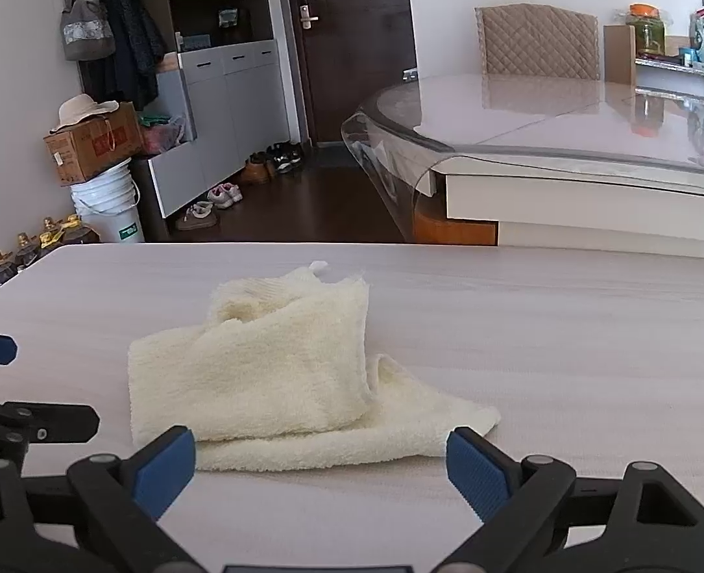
1. Give the depth of the bucket at pixel x=110, y=204 relative to the camera. [feet] Round it.
6 ft
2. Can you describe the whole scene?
A rumpled, cream-coloured cloth sits on a light table, with black gripper fingers at the bottom of the view. Behind it is a home interior with a dark door, pale cabinets, shoes on the floor and a white table with a clear cover. On the left, a cardboard box with a hat on it is stacked on a white bucket.
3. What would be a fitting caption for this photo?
A cream-coloured towel lies loosely folded on a pale tabletop in front of a gripper with blue pads.
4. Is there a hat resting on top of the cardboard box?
Yes, there is.
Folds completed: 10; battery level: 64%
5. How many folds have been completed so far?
10 folds have been completed.
